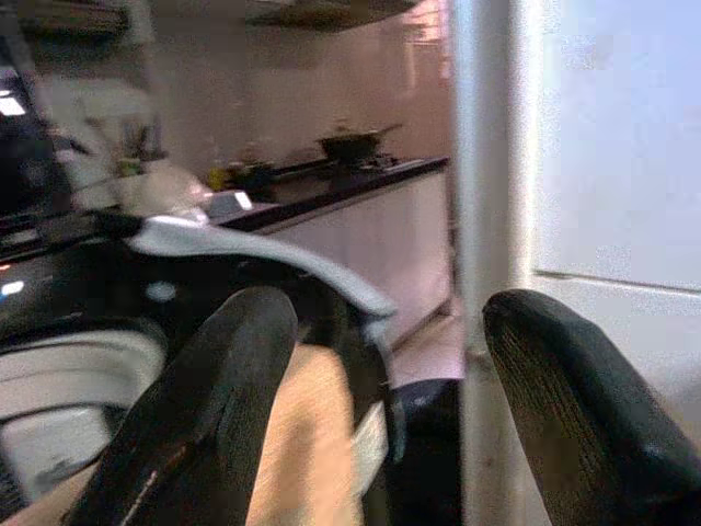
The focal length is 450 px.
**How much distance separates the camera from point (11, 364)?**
0.546 meters.

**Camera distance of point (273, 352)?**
0.090 meters.

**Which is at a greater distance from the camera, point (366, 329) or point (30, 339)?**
Point (30, 339).

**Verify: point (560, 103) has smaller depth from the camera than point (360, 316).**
Yes.

